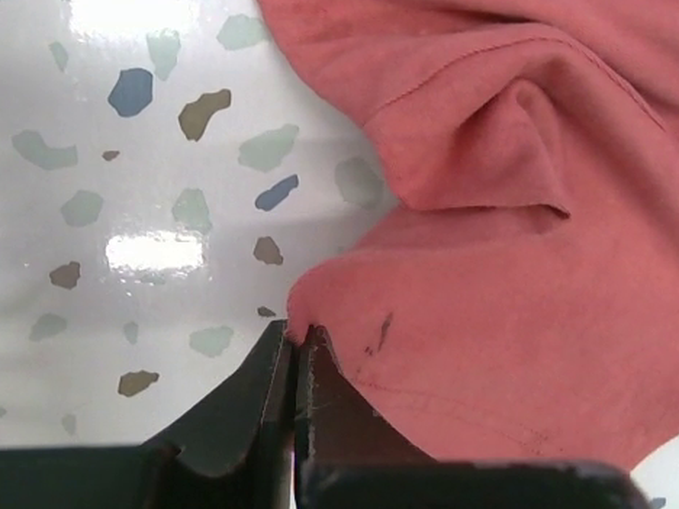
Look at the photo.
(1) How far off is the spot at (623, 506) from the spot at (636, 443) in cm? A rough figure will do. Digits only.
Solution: 22
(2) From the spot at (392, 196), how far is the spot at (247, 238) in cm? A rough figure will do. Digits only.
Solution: 5
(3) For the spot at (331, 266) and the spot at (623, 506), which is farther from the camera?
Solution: spot at (331, 266)
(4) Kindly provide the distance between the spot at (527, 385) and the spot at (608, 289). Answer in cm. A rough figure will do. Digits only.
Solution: 4
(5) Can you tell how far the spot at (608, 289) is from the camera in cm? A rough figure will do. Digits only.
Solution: 20
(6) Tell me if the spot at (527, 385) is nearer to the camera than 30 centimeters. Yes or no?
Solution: yes
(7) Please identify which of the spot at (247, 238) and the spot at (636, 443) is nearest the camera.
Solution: spot at (247, 238)
